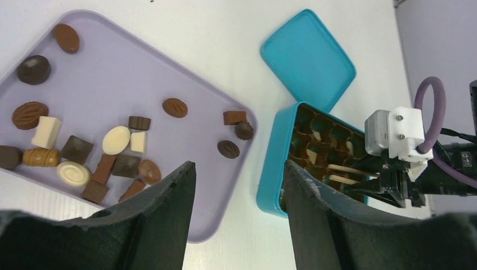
The camera is separated from the dark square chocolate at <76, 149> by 28 centimeters.
The gap from the gripper tips to the cream-white chocolate block at <44, 140> is around 25 centimeters.
Along the gripper's pointing direction, the mid-brown bar at <102, 174> lies ahead of the fingertips by 7 centimeters.
Compared with the fingertips, the mid-brown bar at <102, 174> sits off to the side by 16 centimeters to the left.
Ignoring sideways offset, the lilac tray at <111, 82> is ahead of the fingertips along the approach axis by 18 centimeters.
For alignment with the dark square chocolate at <76, 149>, the direction of travel is left.
